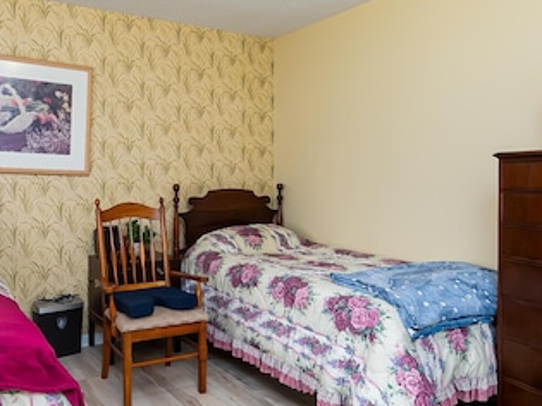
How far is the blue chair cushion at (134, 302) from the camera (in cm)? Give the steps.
Opposite edges: (114, 303), (155, 303)
Real size ≈ 23.6 cm
Size in the image = 155 - 114 = 41 px
Focal length ≈ 510 px
Distance from the camera = focal length * real size / size in the image = 510 * 23.6 / 41 = 293.6 cm
